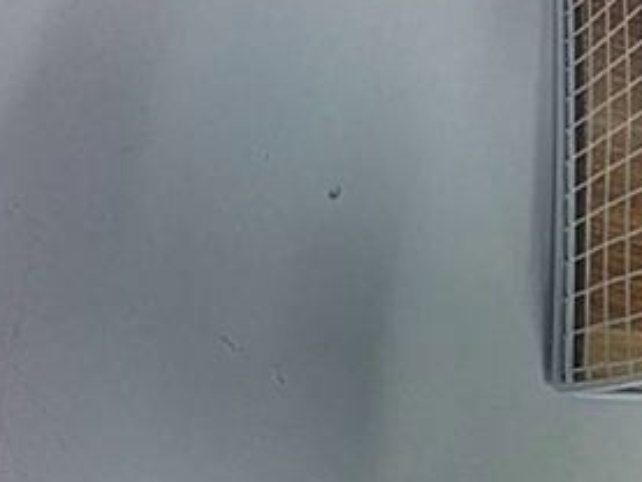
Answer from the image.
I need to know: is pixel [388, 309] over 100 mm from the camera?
Yes.
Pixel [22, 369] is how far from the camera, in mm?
240 mm.
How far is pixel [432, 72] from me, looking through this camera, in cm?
28.5 cm.
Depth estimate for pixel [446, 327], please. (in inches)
10.4 in.
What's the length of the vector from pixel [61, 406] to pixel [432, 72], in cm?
17.4 cm.
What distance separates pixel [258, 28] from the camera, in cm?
27.9 cm.
